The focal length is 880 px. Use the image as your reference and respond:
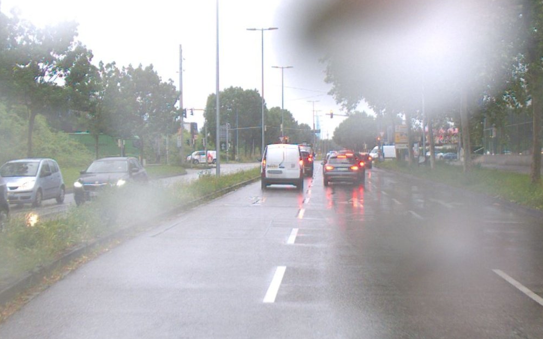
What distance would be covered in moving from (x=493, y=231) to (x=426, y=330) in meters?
10.3

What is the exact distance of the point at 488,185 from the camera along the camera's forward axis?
33874mm

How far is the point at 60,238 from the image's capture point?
12.2 m

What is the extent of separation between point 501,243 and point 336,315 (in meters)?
7.46

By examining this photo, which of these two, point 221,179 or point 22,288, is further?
point 221,179

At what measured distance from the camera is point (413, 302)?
9.27 meters

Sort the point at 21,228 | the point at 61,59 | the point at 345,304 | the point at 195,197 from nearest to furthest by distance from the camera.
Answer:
the point at 345,304 < the point at 21,228 < the point at 195,197 < the point at 61,59

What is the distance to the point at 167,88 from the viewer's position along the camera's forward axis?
7669 cm

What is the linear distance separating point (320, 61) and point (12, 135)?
73.2 ft

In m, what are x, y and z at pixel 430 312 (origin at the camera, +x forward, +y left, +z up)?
(8.79, -1.58, -1.36)

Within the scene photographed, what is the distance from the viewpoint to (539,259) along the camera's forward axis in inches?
522

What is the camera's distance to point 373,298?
31.5 feet

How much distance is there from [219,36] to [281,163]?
6.28 meters

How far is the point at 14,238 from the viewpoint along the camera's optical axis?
455 inches

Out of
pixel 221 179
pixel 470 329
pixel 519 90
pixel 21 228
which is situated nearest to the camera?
pixel 470 329

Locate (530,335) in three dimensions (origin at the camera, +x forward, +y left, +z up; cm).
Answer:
(764, -224, -137)

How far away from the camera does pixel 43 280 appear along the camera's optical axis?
1046cm

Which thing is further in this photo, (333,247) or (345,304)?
(333,247)

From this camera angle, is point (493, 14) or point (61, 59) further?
point (61, 59)

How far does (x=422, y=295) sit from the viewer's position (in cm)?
981

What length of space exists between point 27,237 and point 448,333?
6364 mm

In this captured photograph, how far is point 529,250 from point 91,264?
276 inches

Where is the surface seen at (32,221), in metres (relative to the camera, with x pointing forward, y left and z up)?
(13.32, 3.60, -0.74)
